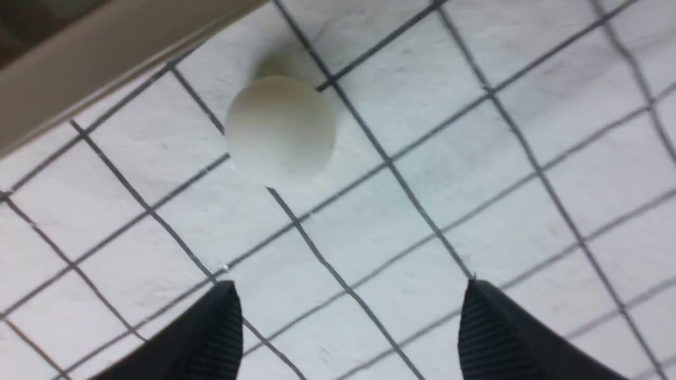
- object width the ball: 3.9 cm
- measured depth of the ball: 15.9 cm
